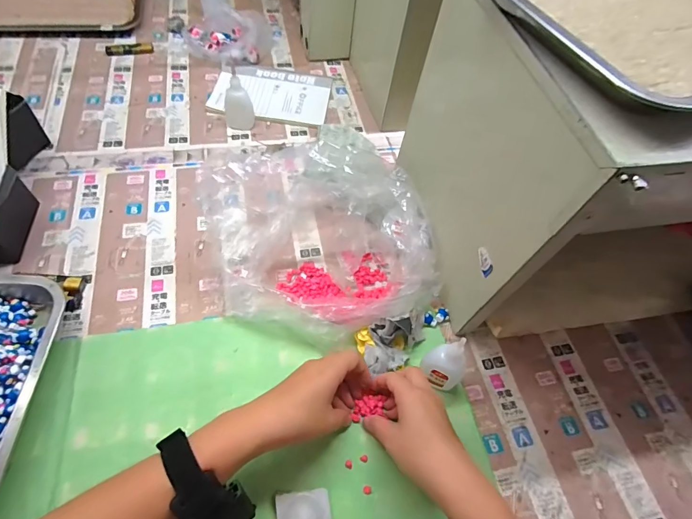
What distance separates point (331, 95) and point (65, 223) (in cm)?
47.1

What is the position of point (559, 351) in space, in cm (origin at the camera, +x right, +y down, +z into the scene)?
(26.7, 11.7, 47.6)

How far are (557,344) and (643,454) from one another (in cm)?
14.0

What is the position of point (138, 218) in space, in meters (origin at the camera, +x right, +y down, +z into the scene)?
(-0.288, -0.056, 0.520)

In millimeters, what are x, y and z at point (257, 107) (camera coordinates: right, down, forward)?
(-151, -256, 655)

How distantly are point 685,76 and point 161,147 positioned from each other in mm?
620

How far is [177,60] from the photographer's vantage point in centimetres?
71.4

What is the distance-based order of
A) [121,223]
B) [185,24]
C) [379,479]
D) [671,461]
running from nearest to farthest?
[379,479] → [671,461] → [121,223] → [185,24]

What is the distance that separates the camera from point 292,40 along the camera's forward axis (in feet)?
2.560

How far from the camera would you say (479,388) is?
438 millimetres

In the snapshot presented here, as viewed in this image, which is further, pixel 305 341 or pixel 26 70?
pixel 26 70

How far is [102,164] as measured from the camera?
0.562 metres

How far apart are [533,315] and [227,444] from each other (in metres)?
0.384

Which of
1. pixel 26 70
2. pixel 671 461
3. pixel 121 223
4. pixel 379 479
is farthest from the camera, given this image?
pixel 26 70

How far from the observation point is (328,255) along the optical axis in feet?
1.677

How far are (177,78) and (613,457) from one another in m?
0.851

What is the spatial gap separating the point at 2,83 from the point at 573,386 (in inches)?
38.92

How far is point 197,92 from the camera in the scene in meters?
0.675

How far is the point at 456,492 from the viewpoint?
29.2cm

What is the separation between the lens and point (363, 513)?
352 mm

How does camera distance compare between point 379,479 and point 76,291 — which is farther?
point 76,291

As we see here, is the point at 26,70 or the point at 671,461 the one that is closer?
the point at 671,461

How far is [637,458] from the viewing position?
41.1cm
